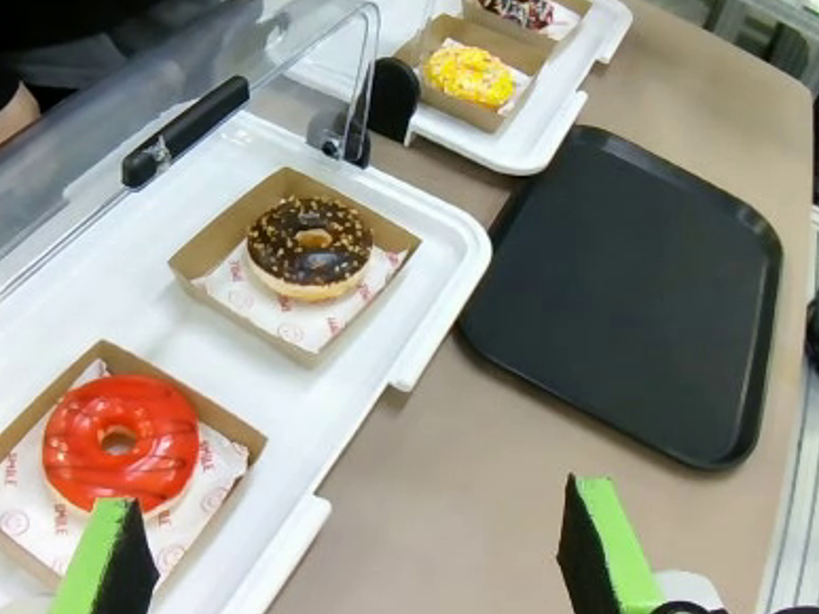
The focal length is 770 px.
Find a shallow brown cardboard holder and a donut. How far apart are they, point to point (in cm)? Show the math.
Shallow brown cardboard holder: pixel (223, 420), depth ≈ 45.8 cm
Donut: pixel (123, 435), depth ≈ 44.0 cm
Gap across the image ≈ 5.8 cm
Depth gap = 45.8 - 44.0 = 1.8 cm
Total distance = √(gap across the image² + depth gap²) = √(5.8² + 1.8²) = 6.1 cm
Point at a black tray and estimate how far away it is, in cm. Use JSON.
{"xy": [627, 291], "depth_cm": 60.9}
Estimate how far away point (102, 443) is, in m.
0.432
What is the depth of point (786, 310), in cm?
61.5
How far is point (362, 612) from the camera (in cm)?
41.4
